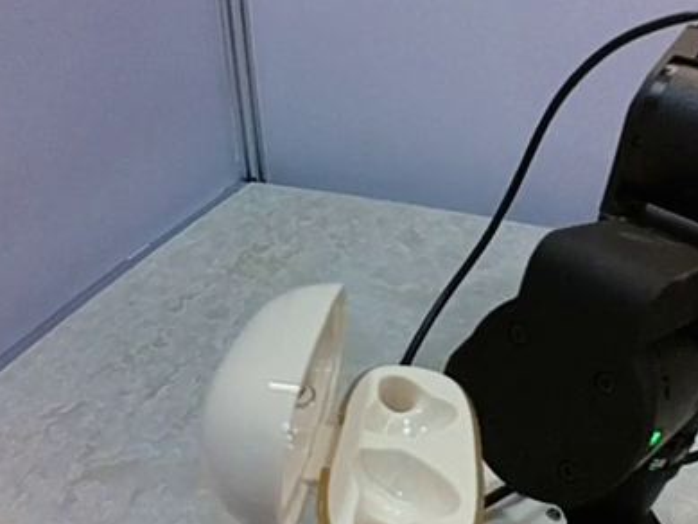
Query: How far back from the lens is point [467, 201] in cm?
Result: 88.1
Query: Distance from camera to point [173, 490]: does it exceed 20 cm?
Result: Yes.
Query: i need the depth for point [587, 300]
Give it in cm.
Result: 13.6
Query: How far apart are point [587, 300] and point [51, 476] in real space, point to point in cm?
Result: 47.1
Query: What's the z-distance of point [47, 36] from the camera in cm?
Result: 59.9
